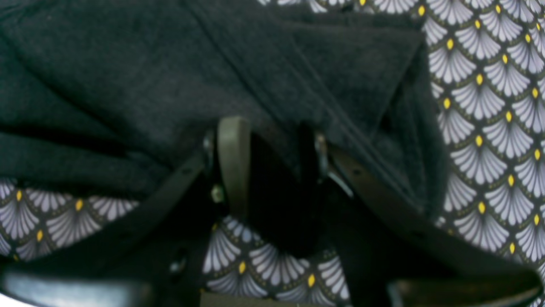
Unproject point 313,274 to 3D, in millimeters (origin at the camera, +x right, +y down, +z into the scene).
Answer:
(23, 68, 131)

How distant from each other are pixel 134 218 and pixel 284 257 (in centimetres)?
9.3

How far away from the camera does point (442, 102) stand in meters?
0.147

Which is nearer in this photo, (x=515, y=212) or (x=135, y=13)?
(x=135, y=13)

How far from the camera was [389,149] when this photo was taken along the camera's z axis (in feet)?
0.368

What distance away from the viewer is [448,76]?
0.149 meters

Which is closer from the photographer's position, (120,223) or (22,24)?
(120,223)

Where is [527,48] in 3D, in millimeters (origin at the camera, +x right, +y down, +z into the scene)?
(167, -69, 149)

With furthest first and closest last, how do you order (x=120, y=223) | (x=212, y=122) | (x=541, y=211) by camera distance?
(x=541, y=211) > (x=212, y=122) > (x=120, y=223)

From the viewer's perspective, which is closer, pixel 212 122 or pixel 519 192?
pixel 212 122

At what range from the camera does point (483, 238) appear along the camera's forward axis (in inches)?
5.28

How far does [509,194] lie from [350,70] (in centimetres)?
12.6

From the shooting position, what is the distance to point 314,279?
0.429 ft

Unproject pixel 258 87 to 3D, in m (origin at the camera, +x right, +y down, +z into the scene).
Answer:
(-0.007, -0.031, 0.111)

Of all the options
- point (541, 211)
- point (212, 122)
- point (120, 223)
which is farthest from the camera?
point (541, 211)

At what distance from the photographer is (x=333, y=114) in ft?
0.359

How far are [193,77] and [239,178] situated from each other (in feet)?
0.195

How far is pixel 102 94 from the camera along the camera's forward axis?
0.370 feet

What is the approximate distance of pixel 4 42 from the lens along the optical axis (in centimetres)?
12.1

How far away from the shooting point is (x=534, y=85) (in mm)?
146

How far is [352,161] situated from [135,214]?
0.071 m

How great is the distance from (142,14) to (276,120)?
0.279ft

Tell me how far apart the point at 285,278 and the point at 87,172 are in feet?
0.405
